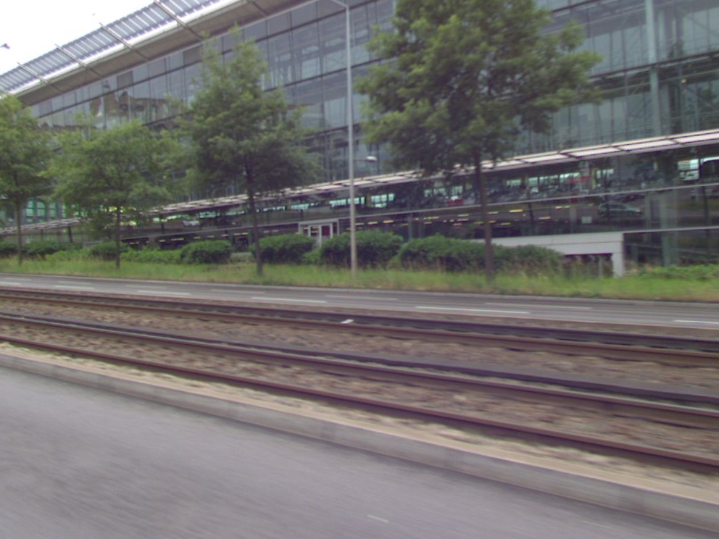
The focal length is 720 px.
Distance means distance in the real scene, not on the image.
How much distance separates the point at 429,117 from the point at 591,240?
16744 mm

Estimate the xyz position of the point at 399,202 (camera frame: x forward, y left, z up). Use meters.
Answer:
(66.42, -3.63, 6.05)

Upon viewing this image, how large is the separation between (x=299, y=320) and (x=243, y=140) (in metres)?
17.7

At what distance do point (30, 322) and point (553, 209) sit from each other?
28.3m

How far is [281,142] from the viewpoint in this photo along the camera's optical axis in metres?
28.8

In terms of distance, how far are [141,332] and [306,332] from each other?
3084 millimetres

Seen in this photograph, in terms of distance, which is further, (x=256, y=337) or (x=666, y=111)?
(x=666, y=111)

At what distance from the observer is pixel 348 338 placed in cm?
1080

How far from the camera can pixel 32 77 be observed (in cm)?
6784

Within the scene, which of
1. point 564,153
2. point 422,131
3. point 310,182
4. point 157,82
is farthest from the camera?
point 157,82

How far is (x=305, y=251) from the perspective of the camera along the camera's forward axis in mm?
39791

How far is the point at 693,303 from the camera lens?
64.1ft

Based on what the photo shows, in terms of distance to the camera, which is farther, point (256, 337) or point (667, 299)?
point (667, 299)

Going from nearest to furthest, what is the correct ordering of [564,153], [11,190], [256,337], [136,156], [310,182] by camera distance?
[256,337] → [310,182] → [564,153] → [136,156] → [11,190]

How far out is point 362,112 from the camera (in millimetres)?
23738

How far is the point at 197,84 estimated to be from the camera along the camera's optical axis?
105 feet

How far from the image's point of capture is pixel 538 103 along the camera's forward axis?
73.4 ft

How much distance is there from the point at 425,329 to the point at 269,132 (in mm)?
23325

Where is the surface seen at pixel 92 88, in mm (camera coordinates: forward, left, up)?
(66266, 24869, 16352)

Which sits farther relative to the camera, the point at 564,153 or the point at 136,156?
the point at 136,156

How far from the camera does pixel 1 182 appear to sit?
45143 mm

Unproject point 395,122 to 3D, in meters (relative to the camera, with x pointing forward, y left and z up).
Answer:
(22.77, -1.14, 4.53)

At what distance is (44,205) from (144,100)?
58.3 ft
